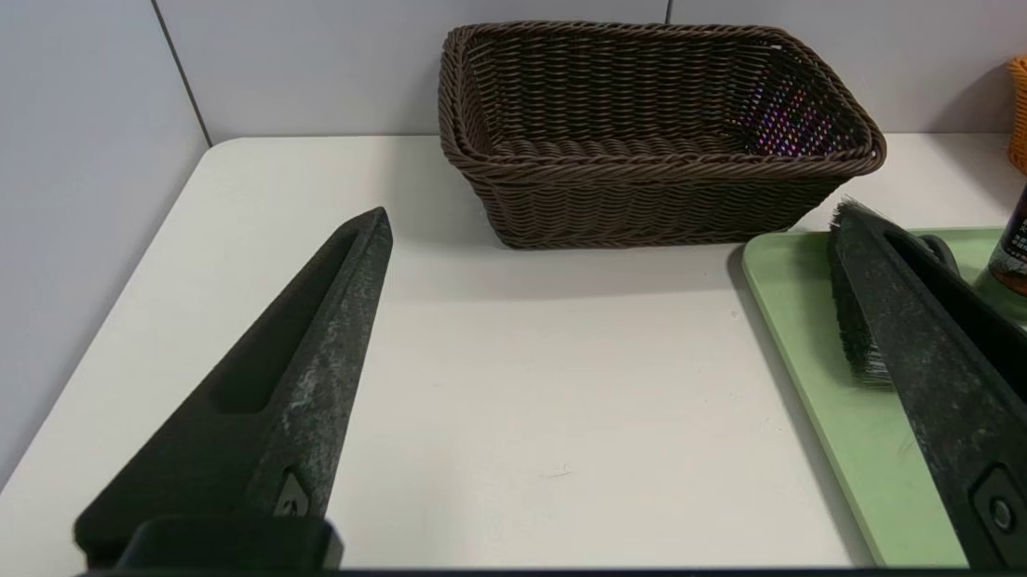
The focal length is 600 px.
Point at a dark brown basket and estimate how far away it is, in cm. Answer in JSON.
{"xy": [642, 135], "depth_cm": 55.2}
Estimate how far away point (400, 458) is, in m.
0.32
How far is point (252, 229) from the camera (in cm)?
44.8
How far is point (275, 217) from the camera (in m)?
0.46
